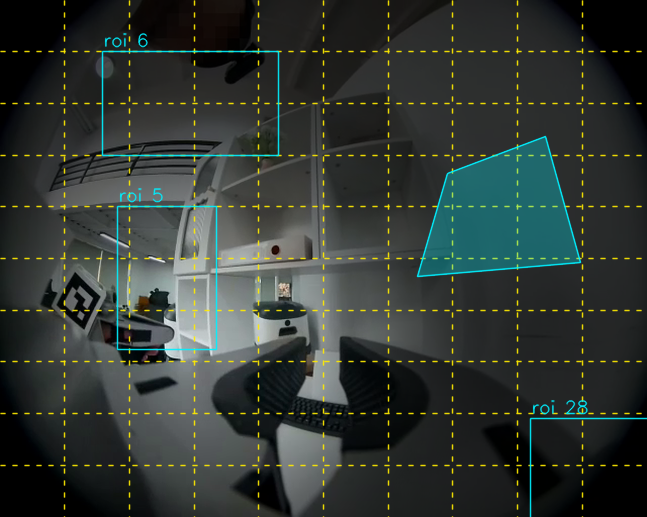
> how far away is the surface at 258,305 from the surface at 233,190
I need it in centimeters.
110.2cm
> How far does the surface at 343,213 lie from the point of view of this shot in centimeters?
60.8cm
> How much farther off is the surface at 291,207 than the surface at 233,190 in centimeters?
16.1cm
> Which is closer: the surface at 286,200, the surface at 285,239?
the surface at 285,239
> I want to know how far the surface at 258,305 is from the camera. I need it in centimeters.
132.3cm
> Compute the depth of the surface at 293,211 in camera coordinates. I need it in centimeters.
66.4cm
